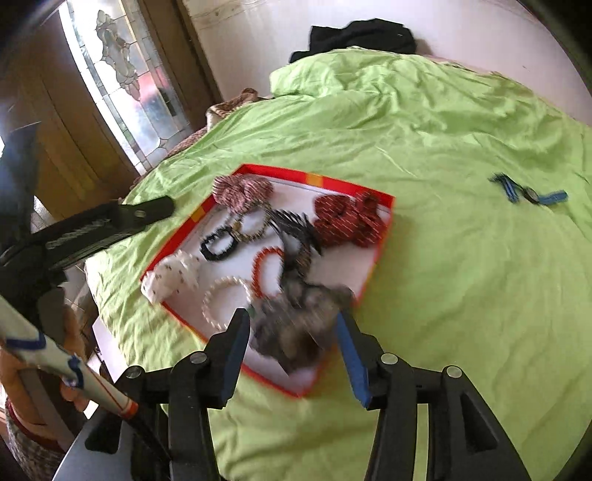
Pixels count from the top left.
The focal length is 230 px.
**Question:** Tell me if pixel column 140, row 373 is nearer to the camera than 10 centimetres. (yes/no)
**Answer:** yes

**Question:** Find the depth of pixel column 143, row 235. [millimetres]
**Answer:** About 341 millimetres.

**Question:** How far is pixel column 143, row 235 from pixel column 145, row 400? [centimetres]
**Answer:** It's about 36.7 centimetres.

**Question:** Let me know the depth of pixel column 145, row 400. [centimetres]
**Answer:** The camera is 5.5 centimetres from pixel column 145, row 400.

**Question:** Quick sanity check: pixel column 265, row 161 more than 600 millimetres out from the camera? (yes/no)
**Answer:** no

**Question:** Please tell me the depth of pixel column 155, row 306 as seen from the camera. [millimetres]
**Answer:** 264 millimetres from the camera.

